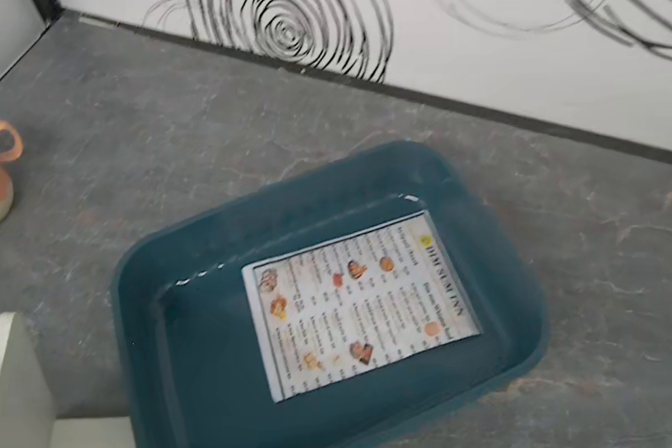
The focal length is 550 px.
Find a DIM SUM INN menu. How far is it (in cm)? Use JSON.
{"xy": [357, 304], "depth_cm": 55.2}
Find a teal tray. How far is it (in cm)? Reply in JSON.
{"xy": [224, 444], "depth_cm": 49.3}
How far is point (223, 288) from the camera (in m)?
0.584
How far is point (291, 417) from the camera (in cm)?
49.8
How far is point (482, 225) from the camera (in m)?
0.523
